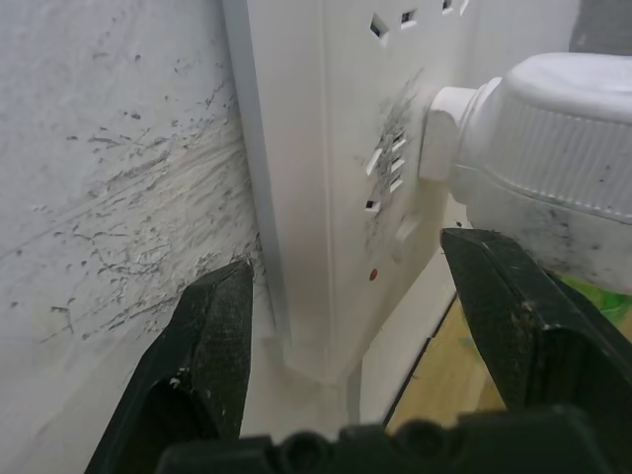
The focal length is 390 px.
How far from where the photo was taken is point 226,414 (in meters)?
0.072

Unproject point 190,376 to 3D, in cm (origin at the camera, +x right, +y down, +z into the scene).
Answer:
(-2.1, 2.3, 6.3)

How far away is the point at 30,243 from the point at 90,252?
0.037 feet

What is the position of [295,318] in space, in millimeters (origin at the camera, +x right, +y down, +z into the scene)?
(-7, 27, 126)

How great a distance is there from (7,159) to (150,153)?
25 millimetres

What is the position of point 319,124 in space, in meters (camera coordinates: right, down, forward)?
(0.001, -0.025, 0.089)

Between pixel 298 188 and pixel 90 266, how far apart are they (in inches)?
2.00

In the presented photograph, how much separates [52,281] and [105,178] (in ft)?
0.078

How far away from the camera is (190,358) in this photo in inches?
2.55

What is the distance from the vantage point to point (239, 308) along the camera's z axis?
0.282ft

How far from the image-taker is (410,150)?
118mm

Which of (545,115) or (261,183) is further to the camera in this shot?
(261,183)

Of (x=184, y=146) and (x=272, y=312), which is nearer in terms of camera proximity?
(x=184, y=146)

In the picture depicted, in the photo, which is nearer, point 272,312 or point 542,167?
point 542,167

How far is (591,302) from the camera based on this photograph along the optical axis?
0.210 feet

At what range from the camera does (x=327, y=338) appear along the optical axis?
0.125 m

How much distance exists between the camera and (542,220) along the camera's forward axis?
0.091 meters

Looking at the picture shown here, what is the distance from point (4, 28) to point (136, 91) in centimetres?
2.1

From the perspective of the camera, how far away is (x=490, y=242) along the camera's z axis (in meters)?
0.082

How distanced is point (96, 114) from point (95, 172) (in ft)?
0.037

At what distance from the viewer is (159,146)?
0.084 m
